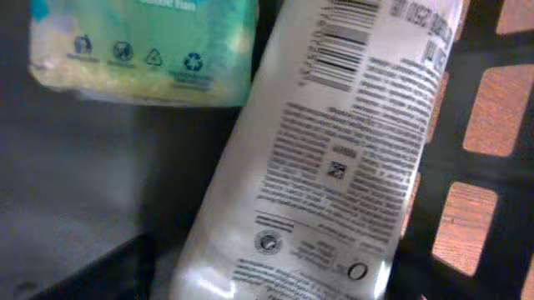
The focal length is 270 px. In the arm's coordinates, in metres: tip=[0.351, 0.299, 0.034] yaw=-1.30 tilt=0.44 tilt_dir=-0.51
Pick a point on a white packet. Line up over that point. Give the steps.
White packet: at (294, 236)
Spot straight below the gripper: (265, 246)
Error right in the picture: about 0.000 m
Error up in the picture: about 0.015 m
Picture right, in the arm's axes = (cos(yaw), sin(yaw)) = (cos(-1.30), sin(-1.30)) = (0.267, -0.964)
Picture up, in the arm's axes = (-sin(yaw), cos(yaw)) = (0.964, 0.267)
Move = error right * picture right + error up * picture up = 0.000 * (0.267, -0.964) + 0.015 * (0.964, 0.267) = (0.014, 0.004) m
Target = tip + move = (0.351, 0.299) + (0.014, 0.004) = (0.365, 0.303) m
Distance to move = sqrt(0.014^2 + 0.004^2) = 0.015 m
Lined up to begin with (within 0.02 m)? 0.015 < 0.02, so yes
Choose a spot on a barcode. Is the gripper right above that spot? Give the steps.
Barcode: at (349, 16)
Spot straight below the gripper: (265, 246)
Error right in the picture: about 0.014 m
Error up in the picture: about 0.071 m
Picture right, in the arm's axes = (cos(yaw), sin(yaw)) = (cos(-1.30), sin(-1.30)) = (0.267, -0.964)
Picture up, in the arm's axes = (-sin(yaw), cos(yaw)) = (0.964, 0.267)
Move = error right * picture right + error up * picture up = 0.014 * (0.267, -0.964) + 0.071 * (0.964, 0.267) = (0.072, 0.005) m
Target = tip + move = (0.351, 0.299) + (0.072, 0.005) = (0.423, 0.304) m
Distance to move = sqrt(0.072^2 + 0.005^2) = 0.072 m
Lined up (within 0.02 m)? 0.072 >= 0.02, so no
